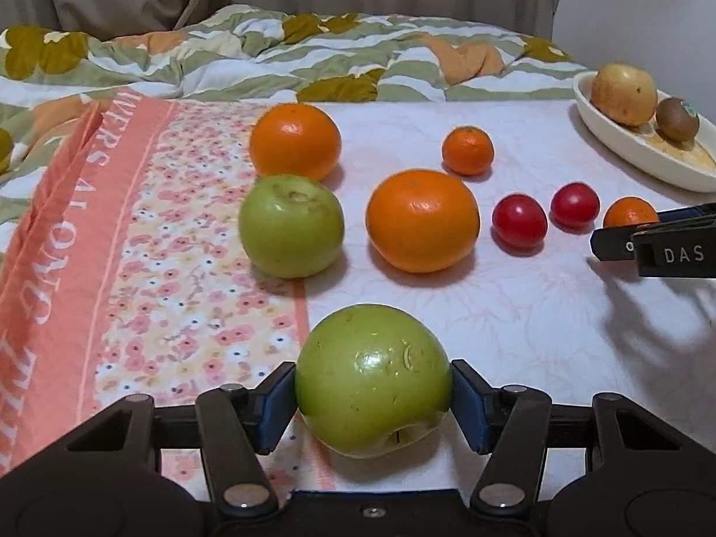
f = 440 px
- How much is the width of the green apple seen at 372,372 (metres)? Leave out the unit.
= 0.049
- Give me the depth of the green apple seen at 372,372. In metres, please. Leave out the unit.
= 0.123
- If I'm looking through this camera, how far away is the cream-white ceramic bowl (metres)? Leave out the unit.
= 0.306
